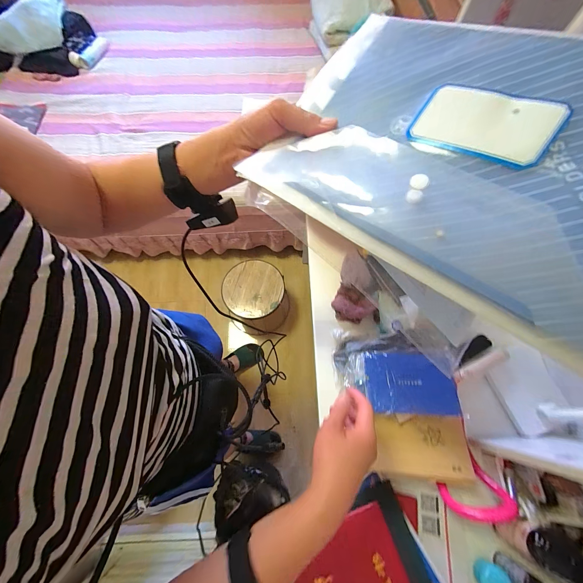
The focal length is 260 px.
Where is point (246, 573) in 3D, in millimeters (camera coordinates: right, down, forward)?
(-42, 264, 239)

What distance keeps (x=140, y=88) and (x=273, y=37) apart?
83.9cm

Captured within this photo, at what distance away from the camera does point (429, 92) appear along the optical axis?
221mm

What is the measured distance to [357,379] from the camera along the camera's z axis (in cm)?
48.5

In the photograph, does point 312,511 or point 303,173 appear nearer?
point 303,173

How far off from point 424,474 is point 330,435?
0.29 m

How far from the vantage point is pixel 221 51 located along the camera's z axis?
4.743 feet

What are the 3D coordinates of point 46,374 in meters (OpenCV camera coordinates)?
(-0.167, 0.056, 0.174)

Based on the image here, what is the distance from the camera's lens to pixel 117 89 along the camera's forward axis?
4.375ft

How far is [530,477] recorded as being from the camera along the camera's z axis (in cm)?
45.7

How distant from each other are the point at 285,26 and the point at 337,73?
1.83 m

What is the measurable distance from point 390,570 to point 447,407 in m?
0.28

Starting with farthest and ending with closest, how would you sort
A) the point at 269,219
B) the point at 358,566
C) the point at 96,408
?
the point at 269,219, the point at 358,566, the point at 96,408

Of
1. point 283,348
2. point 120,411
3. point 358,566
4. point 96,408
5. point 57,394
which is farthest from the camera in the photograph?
point 283,348

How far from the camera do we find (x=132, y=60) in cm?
141.2

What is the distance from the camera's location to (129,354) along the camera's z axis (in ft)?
0.82

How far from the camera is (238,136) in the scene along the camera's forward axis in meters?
0.27

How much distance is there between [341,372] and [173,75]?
1731mm

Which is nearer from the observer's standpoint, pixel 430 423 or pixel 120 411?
pixel 120 411

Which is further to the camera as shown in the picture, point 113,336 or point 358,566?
point 358,566

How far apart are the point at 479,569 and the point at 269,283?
98.5cm

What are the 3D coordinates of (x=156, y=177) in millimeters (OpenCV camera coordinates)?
(-160, -135, 303)

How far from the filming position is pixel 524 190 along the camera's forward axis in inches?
6.90
